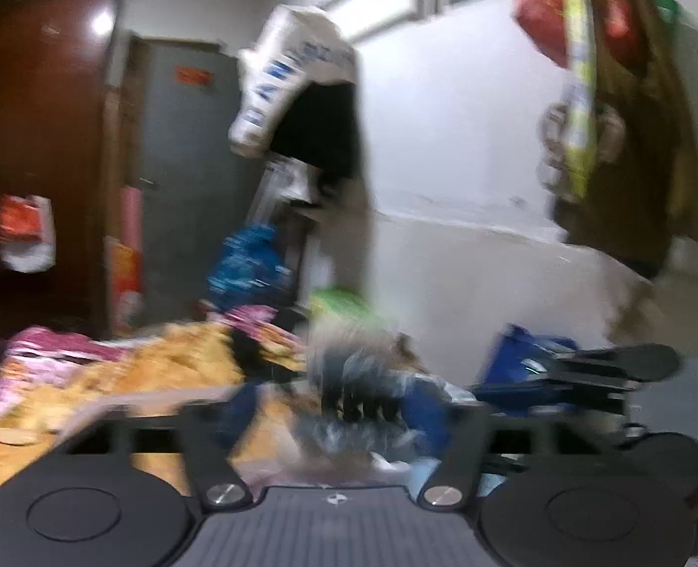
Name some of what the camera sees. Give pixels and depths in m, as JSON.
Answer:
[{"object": "brown wooden wardrobe", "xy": [36, 149], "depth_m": 1.409}]

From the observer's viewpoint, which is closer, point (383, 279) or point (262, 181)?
point (383, 279)

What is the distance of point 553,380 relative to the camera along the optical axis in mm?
192

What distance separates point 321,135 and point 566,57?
0.849 metres

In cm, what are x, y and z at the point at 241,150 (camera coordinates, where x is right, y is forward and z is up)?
(-33.9, 109.2, 42.9)

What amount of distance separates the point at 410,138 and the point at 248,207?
1768mm

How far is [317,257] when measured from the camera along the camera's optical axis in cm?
158.3

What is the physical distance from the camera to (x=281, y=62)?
39.04 inches

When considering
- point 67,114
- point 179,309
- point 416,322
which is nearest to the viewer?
point 416,322

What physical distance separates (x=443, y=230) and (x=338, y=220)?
54.5cm

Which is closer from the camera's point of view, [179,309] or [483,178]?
[483,178]

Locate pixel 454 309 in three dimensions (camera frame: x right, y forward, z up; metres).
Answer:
(0.287, 0.971, -0.068)

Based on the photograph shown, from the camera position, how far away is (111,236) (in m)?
2.036

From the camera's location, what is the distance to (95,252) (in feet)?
6.130

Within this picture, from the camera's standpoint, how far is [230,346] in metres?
1.055

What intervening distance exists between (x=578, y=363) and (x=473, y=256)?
2.460 ft

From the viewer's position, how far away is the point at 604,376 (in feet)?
0.576

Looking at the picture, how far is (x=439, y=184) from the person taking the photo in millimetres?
993
